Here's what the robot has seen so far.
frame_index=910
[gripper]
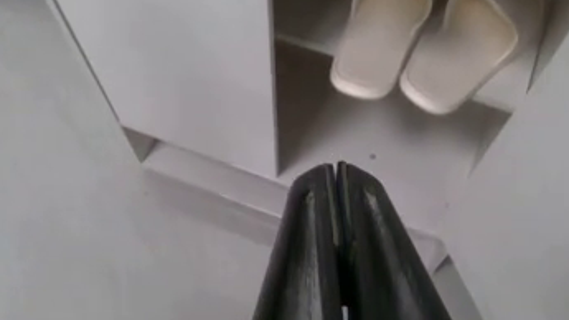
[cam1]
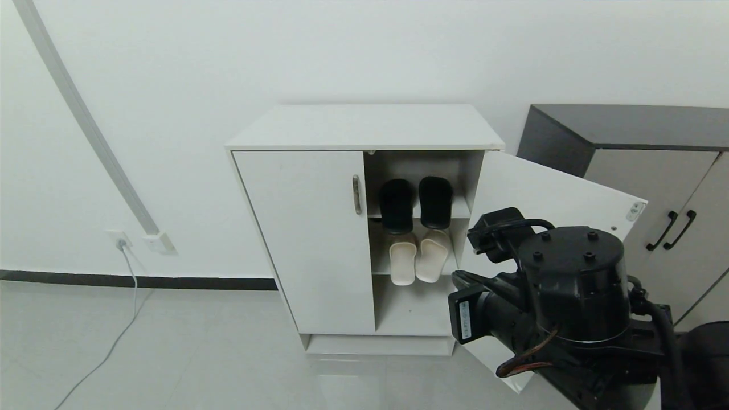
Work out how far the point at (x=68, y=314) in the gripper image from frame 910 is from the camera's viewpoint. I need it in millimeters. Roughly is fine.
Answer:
847 mm.
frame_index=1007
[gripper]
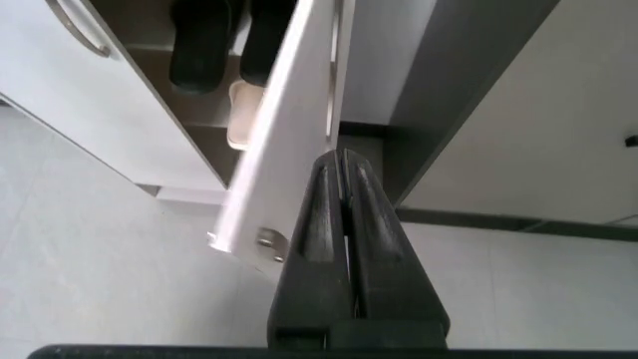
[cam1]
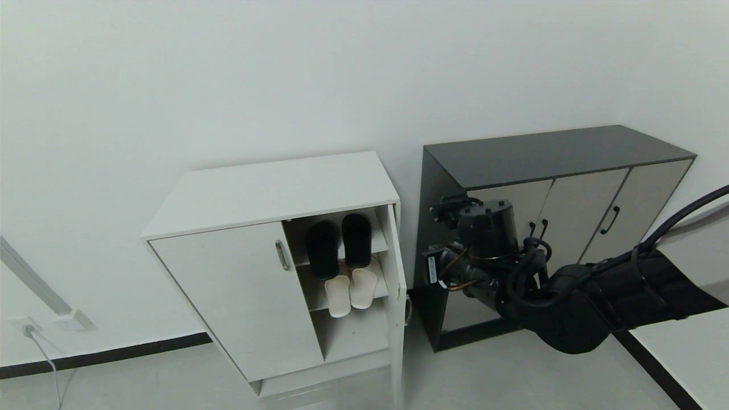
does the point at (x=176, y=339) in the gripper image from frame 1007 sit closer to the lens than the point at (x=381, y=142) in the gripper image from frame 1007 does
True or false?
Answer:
True.
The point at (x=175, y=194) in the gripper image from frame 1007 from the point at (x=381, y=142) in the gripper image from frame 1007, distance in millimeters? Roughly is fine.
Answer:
688 mm.
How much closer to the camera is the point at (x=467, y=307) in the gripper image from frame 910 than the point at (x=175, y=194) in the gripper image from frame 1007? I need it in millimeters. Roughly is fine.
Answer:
165 mm.
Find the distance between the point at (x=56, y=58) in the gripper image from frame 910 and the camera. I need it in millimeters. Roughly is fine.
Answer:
1069 mm.
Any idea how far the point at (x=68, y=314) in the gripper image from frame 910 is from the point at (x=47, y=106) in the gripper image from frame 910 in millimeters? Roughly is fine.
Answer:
416 mm.
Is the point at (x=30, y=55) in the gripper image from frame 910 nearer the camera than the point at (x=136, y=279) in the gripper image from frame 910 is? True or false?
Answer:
False.
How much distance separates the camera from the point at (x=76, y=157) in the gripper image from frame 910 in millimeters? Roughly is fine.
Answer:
992 mm.
